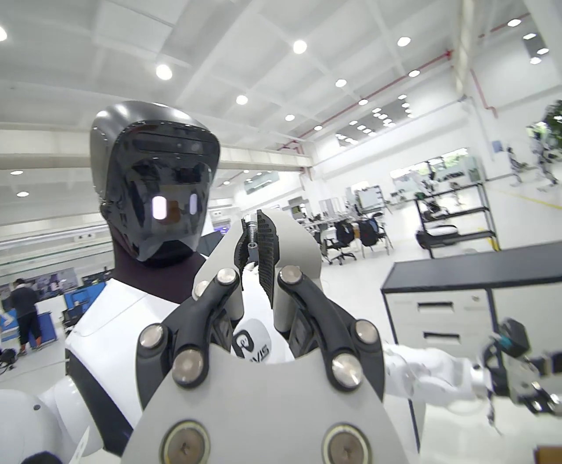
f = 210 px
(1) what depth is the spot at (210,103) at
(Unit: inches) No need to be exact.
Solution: 183 inches
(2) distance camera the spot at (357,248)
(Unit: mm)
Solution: 4806 millimetres
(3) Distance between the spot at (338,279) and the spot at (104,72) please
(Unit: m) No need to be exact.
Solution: 5.29 metres
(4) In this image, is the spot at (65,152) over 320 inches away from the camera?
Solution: nope
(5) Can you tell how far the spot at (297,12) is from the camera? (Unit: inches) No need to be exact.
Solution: 127 inches
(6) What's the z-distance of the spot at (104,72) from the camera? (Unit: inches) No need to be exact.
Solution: 127 inches
